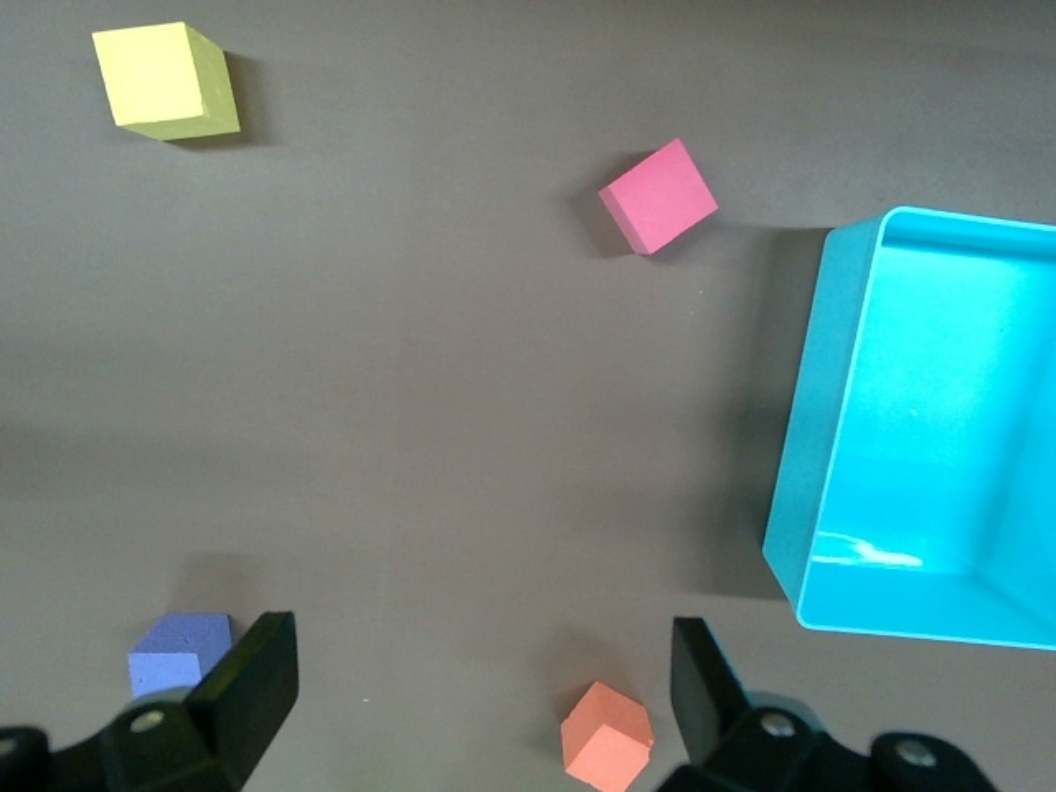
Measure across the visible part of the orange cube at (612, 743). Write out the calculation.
Actual size ≈ 8.7 cm
Edges: (567, 718), (648, 763)
Apparent size = √((648 - 567)² + (763 - 718)²) = 93 px
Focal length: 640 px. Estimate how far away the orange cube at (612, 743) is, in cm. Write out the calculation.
Distance from the camera = focal length · actual size / apparent size = 640 · 8.7 / 93 = 59.9 cm
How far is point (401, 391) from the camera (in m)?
0.552
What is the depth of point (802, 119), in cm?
50.9
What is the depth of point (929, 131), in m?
0.513
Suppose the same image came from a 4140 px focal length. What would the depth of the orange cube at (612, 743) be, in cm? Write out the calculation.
Distance from the camera = focal length · actual size / apparent size = 4140 · 8.7 / 93 = 387.3 cm
